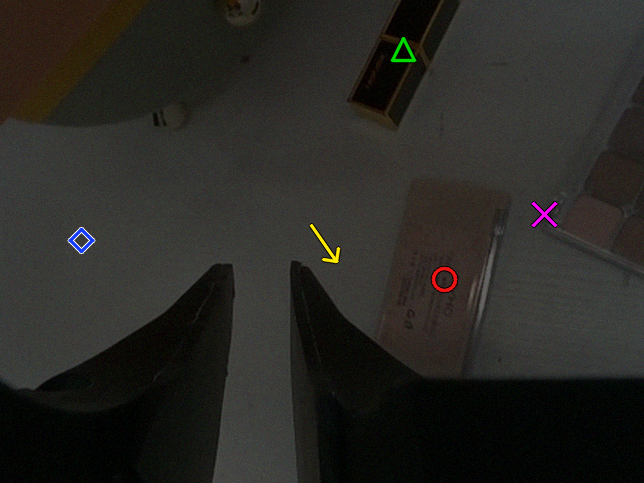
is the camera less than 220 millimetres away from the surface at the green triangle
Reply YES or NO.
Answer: NO
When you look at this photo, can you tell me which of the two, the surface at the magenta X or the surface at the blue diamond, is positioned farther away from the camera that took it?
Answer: the surface at the blue diamond
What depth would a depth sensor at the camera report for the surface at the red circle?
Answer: ~266 millimetres
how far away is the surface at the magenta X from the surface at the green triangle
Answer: ~102 millimetres
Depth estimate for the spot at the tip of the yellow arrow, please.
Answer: ~296 millimetres
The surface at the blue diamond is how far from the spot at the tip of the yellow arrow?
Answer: ~177 millimetres
